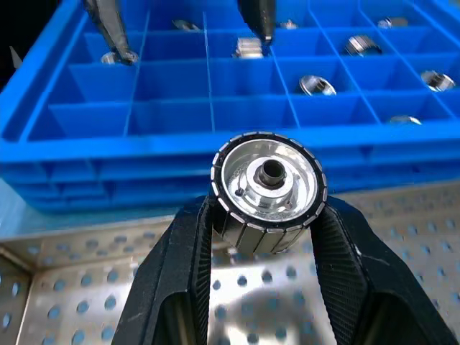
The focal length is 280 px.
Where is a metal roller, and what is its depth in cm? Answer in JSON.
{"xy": [269, 190], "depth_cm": 7.9}
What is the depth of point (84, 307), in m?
0.147
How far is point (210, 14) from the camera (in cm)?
28.4
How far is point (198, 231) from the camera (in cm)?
7.6
